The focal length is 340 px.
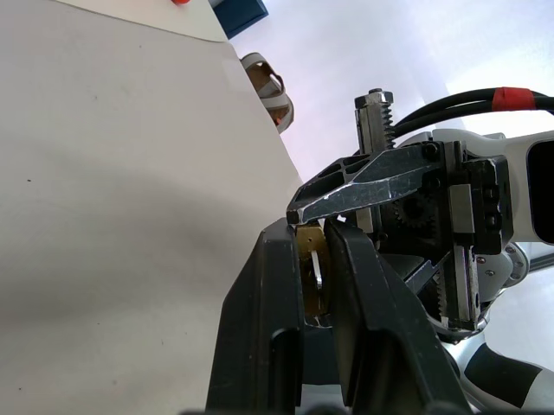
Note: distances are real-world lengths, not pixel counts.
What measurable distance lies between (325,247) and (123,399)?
0.453 ft

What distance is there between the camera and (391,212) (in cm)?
14.4

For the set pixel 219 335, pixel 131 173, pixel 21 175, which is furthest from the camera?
pixel 131 173

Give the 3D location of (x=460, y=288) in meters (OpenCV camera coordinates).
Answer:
(0.072, 0.031, 0.133)

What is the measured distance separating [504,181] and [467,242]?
0.028 m

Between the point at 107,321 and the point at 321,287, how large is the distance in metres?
0.137

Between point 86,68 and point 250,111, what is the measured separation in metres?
0.331

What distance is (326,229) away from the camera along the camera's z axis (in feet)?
0.303

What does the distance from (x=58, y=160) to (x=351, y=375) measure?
195mm

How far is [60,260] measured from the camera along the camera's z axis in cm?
16.5

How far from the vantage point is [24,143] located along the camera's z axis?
177mm

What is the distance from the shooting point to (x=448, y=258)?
0.133m

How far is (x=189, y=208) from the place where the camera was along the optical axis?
0.281 meters

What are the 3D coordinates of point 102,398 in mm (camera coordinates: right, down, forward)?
(-78, 86, 153)

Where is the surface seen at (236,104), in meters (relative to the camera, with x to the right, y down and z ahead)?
(-0.060, -0.157, 0.516)

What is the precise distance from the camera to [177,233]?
0.253 m

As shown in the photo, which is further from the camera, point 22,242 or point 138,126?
point 138,126

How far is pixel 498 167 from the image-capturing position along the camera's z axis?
125 mm

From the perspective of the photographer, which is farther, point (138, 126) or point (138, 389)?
point (138, 126)

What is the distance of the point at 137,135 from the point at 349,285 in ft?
0.801

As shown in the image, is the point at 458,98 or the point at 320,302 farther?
the point at 458,98

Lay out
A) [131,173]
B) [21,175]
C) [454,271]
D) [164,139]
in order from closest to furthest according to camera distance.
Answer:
[454,271] → [21,175] → [131,173] → [164,139]

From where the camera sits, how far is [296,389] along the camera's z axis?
0.064 m
